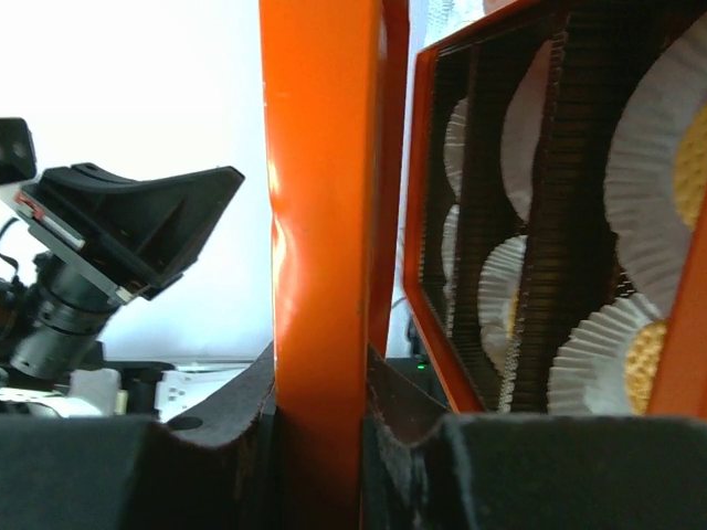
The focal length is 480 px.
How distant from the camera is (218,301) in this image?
85.5cm

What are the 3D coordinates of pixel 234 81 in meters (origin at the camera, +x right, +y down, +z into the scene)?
(-0.168, -0.259, 0.664)

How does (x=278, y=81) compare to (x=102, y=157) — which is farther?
(x=102, y=157)

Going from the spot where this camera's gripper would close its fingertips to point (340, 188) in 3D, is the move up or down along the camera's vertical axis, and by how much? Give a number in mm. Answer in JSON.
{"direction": "up", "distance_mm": 31}

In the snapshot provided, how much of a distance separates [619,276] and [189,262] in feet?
0.80

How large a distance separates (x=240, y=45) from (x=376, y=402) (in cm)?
65.9

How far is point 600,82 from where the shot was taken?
19.1 centimetres

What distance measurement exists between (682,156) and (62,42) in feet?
2.39

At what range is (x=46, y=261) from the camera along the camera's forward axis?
0.30 meters

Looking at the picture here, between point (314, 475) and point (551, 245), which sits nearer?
point (314, 475)

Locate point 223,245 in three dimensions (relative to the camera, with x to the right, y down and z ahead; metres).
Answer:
(-0.220, -0.033, 0.796)

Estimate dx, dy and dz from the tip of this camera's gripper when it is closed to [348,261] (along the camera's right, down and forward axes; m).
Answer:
(0.009, -0.021, -0.073)

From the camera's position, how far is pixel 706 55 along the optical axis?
0.525 ft

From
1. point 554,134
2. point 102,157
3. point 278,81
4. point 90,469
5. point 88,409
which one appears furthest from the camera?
point 102,157

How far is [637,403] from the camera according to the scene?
0.19 metres

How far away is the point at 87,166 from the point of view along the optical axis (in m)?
0.32

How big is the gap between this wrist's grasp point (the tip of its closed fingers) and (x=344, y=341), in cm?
7.0

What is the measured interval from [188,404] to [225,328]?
0.84 meters

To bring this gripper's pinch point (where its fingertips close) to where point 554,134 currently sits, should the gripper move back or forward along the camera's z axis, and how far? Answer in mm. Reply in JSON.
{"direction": "forward", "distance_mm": 50}

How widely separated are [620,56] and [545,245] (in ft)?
0.26

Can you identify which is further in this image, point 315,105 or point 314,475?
point 314,475

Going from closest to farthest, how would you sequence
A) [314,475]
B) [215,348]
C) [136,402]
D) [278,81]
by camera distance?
[278,81]
[314,475]
[136,402]
[215,348]

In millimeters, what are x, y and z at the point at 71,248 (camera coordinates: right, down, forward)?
(-174, -10, 282)

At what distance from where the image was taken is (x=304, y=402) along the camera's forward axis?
0.08 meters

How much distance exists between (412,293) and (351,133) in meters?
0.37

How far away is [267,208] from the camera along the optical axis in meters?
0.77

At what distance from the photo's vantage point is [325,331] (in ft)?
0.26
